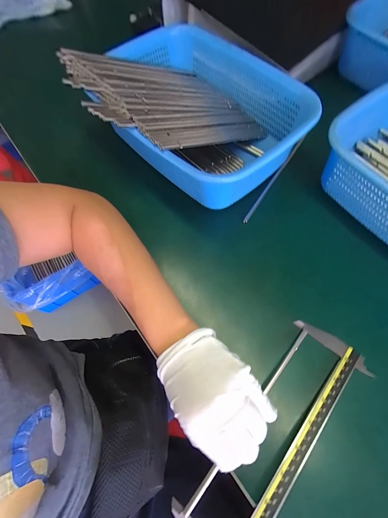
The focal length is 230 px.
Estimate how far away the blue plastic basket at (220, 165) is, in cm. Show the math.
Opposite edges: (110, 50), (270, 177)
True size ~ 27.1 cm
Size in the image = sqrt((270 - 110)**2 + (177 - 50)**2) = 204 px
Distance from the camera = focal length * true size / size in the image = 230 * 27.1 / 204 = 30.6 cm
